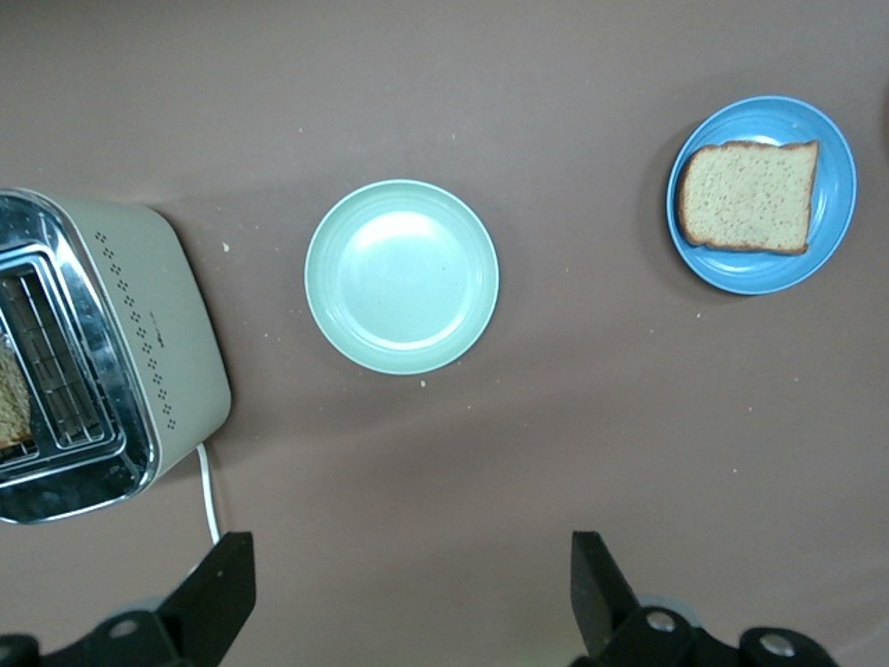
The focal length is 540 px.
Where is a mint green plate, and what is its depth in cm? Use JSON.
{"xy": [402, 277], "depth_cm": 56.7}
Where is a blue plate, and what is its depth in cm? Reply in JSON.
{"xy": [759, 274], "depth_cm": 56.9}
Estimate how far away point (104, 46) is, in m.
0.526
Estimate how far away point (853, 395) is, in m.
0.609
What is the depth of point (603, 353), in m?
0.593
